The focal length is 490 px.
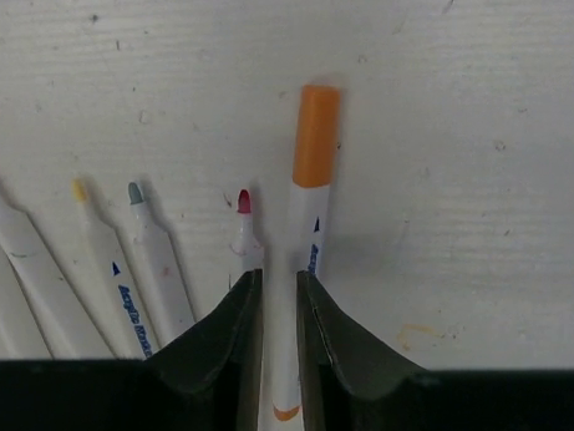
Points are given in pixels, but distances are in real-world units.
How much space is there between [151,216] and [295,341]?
0.235 ft

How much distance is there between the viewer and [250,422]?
0.339ft

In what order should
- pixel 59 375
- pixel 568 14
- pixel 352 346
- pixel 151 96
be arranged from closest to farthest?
pixel 59 375
pixel 352 346
pixel 568 14
pixel 151 96

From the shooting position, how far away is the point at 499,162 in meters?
0.153

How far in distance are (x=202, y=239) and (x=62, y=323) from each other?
0.214ft

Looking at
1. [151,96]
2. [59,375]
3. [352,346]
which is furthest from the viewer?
[151,96]

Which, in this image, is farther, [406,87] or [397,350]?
[397,350]

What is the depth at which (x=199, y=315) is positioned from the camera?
0.606 feet

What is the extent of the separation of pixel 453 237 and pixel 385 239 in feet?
0.073

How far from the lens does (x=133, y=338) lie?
0.619ft

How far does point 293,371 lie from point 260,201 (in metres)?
0.073

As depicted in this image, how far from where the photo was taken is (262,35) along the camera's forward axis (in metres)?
0.149

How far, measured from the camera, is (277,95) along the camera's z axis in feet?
0.506

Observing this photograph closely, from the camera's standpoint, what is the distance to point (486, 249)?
0.162 meters

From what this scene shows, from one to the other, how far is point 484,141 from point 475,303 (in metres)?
0.056

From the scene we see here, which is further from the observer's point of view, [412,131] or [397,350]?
[397,350]

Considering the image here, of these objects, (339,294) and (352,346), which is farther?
(339,294)

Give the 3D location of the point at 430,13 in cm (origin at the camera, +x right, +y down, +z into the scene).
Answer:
(4.2, -5.9, 14.1)

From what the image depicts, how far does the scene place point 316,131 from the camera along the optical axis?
151 millimetres

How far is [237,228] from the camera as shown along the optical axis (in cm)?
17.1

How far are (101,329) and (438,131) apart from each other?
14.5 cm

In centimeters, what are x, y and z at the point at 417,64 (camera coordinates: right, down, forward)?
(3.9, -4.5, 14.6)

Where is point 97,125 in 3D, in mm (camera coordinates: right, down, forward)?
(-65, -31, 165)
